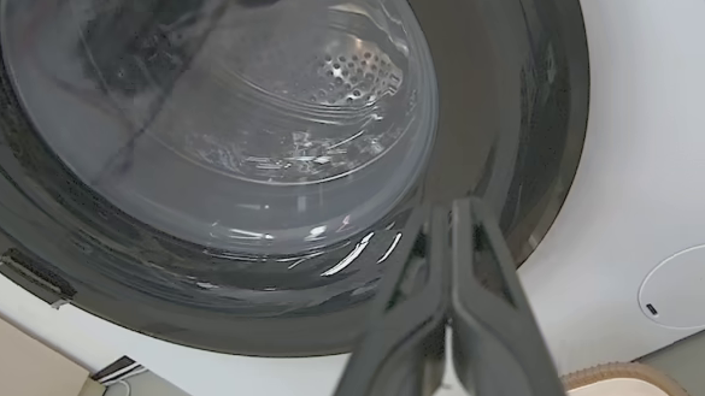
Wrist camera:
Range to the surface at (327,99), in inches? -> about 17.6 in
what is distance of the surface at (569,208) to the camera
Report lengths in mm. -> about 440 mm
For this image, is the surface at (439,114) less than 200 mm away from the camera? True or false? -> false
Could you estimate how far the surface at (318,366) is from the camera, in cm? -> about 58.9 cm
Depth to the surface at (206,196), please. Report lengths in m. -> about 0.509 m
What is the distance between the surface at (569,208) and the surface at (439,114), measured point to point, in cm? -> about 15.3 cm
